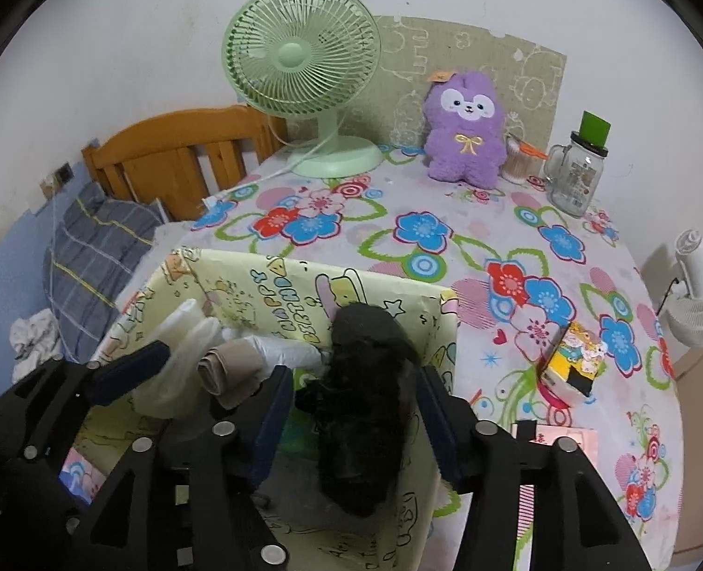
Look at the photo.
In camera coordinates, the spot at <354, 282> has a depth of 16.2 cm.
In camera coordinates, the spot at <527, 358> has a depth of 22.2 cm.
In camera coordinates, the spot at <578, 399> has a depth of 17.3 cm.
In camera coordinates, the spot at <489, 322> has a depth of 25.0 cm.
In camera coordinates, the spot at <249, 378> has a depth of 14.7 cm.
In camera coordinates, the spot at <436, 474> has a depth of 8.6 cm.
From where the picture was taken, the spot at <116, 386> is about 9.9 cm away.
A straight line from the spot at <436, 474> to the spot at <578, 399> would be 18.5 cm long.
